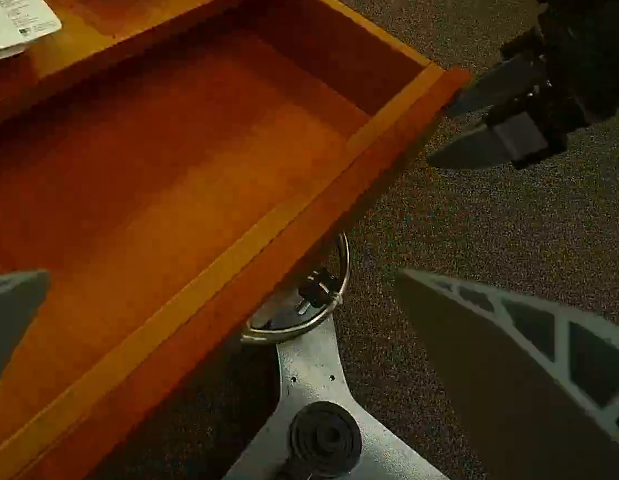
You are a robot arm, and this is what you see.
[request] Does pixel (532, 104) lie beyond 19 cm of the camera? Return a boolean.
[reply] true
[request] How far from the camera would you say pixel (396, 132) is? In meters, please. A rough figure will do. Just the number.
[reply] 0.37
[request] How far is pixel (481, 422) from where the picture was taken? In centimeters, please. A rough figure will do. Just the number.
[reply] 9
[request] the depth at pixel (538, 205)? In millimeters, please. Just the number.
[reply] 1302
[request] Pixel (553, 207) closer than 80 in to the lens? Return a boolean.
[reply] true
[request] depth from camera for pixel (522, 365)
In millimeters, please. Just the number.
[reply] 80
